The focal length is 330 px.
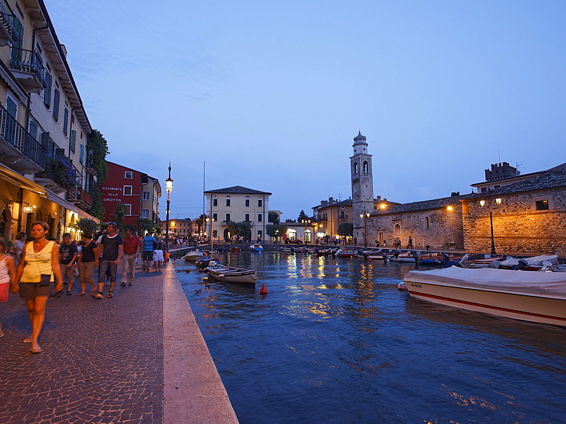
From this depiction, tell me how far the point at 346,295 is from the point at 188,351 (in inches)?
430

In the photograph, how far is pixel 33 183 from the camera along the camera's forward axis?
10.9m

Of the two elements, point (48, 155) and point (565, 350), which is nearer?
point (565, 350)

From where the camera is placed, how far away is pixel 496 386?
601 cm

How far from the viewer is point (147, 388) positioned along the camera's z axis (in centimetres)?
355

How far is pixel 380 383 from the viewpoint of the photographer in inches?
231

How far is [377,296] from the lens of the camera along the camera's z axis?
47.5ft

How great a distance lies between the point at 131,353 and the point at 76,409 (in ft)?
4.95

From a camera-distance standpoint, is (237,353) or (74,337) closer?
(74,337)

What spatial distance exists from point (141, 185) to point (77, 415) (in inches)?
1667

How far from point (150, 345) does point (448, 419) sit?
14.6 feet

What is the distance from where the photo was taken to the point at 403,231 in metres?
46.3

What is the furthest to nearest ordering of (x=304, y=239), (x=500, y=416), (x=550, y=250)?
1. (x=304, y=239)
2. (x=550, y=250)
3. (x=500, y=416)

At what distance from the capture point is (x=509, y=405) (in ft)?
17.6

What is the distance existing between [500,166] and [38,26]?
203 feet

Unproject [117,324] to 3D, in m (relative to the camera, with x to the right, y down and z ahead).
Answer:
(-3.02, 2.05, 6.01)

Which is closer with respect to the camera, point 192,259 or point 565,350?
point 565,350

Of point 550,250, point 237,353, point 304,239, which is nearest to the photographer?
point 237,353

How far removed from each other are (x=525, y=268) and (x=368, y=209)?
41305mm

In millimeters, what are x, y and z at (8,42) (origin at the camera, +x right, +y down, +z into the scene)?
(-8636, -5344, 10236)

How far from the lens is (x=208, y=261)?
23654mm

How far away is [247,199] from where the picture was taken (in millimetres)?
68549

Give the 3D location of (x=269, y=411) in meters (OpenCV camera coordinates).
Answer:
(-0.19, 2.87, 4.79)
